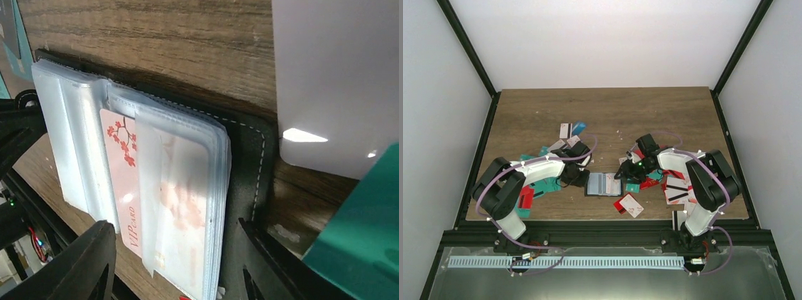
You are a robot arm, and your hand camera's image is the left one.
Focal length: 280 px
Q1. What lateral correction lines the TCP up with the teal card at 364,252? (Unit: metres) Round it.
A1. Right: 0.05 metres.

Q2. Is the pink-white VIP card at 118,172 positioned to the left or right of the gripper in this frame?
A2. Left.

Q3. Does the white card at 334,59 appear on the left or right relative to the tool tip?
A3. Right.

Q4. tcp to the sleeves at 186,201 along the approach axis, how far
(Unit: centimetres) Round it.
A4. 1 centimetre.

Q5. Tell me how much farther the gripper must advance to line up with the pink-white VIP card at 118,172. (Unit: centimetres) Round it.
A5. 4 centimetres.

